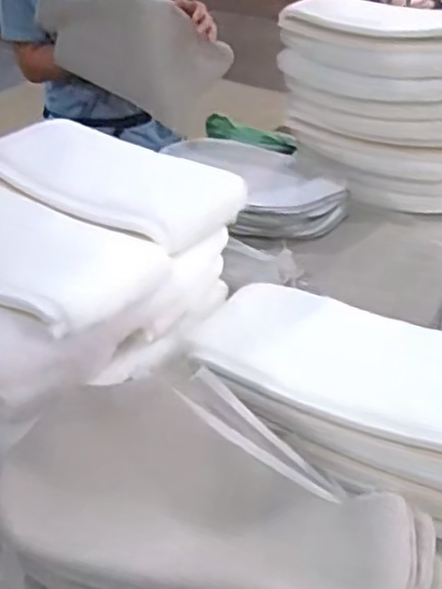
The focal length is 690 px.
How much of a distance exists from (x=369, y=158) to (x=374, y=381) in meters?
0.798

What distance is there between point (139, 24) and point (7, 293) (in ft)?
2.823

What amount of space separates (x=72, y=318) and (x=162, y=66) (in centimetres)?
93.4

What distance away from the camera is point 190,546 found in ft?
2.323

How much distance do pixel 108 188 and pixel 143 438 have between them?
40.5cm

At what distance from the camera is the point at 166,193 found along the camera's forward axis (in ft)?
3.236

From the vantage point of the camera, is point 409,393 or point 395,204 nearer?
point 409,393

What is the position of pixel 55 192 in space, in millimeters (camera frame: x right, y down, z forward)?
(-247, -152, 1013)

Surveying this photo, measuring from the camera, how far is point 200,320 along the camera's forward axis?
1.013m

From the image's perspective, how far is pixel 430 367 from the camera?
887mm

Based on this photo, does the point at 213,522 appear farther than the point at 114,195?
No

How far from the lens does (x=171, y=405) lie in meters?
0.806

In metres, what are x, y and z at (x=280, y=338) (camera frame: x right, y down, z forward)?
(0.081, 0.059, 0.938)

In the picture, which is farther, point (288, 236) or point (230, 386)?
point (288, 236)

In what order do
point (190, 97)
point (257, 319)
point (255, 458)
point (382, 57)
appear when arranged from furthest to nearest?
point (190, 97), point (382, 57), point (257, 319), point (255, 458)

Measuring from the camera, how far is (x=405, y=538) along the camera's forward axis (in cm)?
67.1

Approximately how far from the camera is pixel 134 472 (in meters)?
0.749

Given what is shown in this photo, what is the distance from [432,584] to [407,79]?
1055 millimetres

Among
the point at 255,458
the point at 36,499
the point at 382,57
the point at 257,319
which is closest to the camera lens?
the point at 36,499

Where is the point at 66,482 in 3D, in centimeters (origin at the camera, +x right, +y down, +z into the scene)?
(-16.0, 19.5, 72.2)

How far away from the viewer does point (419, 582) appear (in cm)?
63.2

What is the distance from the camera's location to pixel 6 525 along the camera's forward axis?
694 millimetres

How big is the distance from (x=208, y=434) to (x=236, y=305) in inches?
9.25
